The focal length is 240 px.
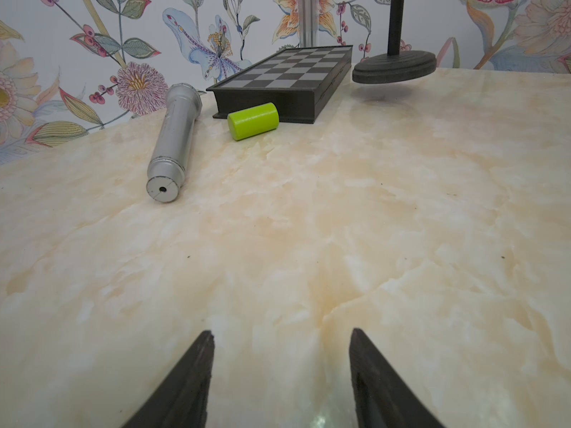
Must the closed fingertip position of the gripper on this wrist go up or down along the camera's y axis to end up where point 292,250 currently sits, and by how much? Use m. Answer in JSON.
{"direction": "up", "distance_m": 0.026}

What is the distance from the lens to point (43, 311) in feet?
0.47

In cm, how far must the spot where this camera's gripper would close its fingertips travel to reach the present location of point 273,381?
2.3

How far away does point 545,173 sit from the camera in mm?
197

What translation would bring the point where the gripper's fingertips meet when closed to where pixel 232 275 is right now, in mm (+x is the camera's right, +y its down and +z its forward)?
(-32, -12, 53)

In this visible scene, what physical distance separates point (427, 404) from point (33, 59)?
0.53 m

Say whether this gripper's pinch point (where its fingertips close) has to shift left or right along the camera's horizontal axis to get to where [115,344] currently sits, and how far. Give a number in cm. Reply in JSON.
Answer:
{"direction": "left", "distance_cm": 8.7}

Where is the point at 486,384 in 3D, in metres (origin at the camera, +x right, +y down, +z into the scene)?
(0.082, 0.065, 0.101)

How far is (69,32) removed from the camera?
0.33 m

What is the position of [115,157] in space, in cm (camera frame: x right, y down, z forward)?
(-20.8, -6.5, 28.9)

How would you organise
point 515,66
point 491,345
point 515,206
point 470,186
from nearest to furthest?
point 491,345 → point 515,206 → point 470,186 → point 515,66

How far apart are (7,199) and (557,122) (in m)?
0.57

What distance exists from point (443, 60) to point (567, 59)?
186 mm

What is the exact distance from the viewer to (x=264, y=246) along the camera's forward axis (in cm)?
16.5

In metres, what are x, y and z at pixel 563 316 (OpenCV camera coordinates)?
(0.133, 0.046, 0.117)

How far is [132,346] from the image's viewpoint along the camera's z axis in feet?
0.40

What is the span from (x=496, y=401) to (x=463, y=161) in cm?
18.6

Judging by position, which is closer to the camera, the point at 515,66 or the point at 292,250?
the point at 292,250

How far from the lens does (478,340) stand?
0.369ft

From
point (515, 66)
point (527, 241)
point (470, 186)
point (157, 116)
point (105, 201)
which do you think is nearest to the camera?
point (527, 241)

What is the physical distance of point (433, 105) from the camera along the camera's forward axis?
32.3 centimetres

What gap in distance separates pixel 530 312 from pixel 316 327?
0.10 meters

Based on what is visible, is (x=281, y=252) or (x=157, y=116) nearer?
(x=281, y=252)

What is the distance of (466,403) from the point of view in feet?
0.32

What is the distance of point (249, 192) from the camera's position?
0.702 feet

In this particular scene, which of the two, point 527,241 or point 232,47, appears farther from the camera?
point 232,47

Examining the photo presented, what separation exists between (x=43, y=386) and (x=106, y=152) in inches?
10.56
